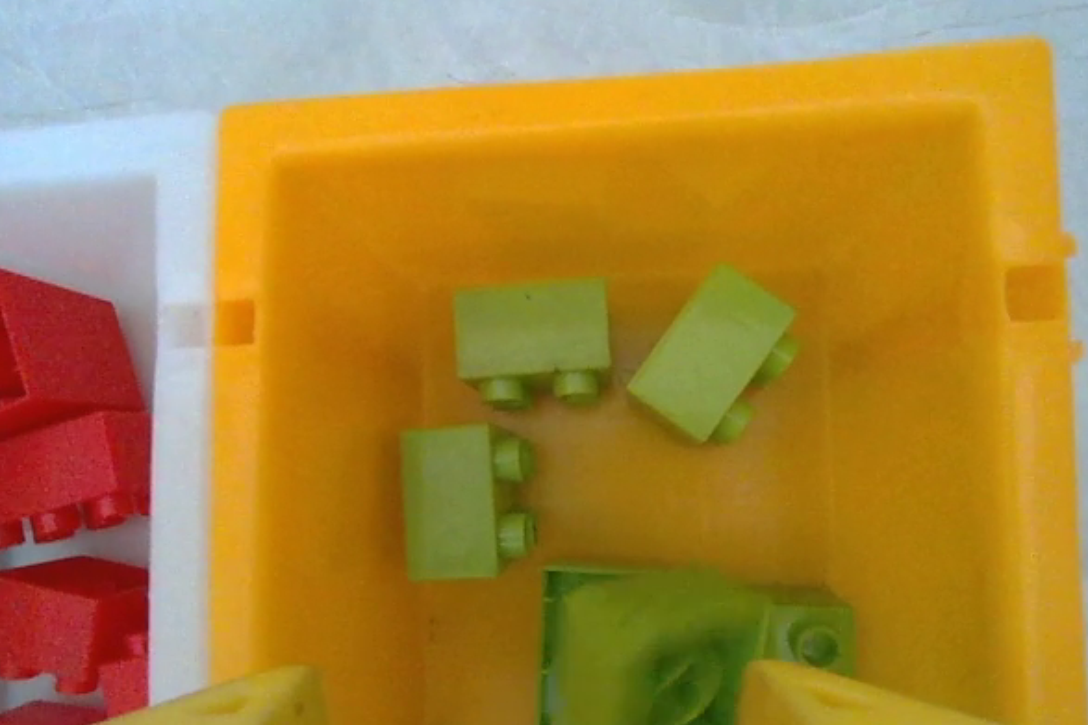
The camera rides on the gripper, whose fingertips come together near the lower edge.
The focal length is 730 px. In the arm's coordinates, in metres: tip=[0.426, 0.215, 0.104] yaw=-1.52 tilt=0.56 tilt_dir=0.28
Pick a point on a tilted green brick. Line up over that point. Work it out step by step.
Tilted green brick: at (666, 675)
Spot straight below the gripper: (568, 623)
Gap right in the image ≈ 0.020 m
Gap up in the image ≈ -0.009 m
Image right, in the arm's axes = (cos(yaw), sin(yaw)) = (cos(-1.52), sin(-1.52)) = (0.051, -0.999)
Image up, in the arm's axes = (-sin(yaw), cos(yaw)) = (0.999, 0.051)
Move = gap right × image right + gap up × image up = 0.020 × (0.051, -0.999) + (-0.009) × (0.999, 0.051) = (-0.008, -0.020) m
Target = tip + move = (0.426, 0.215) + (-0.008, -0.020) = (0.418, 0.195) m
Length of the move = √((-0.008)² + (-0.020)²) = 0.022 m
Already lined up (within 0.02 m)? 0.022 ≥ 0.02, so no
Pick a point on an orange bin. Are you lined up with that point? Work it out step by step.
Orange bin: at (1027, 351)
Spot straight below the gripper: (568, 623)
Gap right in the image ≈ 0.065 m
Gap up in the image ≈ 0.045 m
Image right, in the arm's axes = (cos(yaw), sin(yaw)) = (cos(-1.52), sin(-1.52)) = (0.051, -0.999)
Image up, in the arm's axes = (-sin(yaw), cos(yaw)) = (0.999, 0.051)
Move = gap right × image right + gap up × image up = 0.065 × (0.051, -0.999) + 0.045 × (0.999, 0.051) = (0.048, -0.063) m
Target = tip + move = (0.426, 0.215) + (0.048, -0.063) = (0.474, 0.152) m
Length of the move = √(0.048² + (-0.063)²) = 0.079 m
Lined up (within 0.02 m)? 0.079 ≥ 0.02, so no
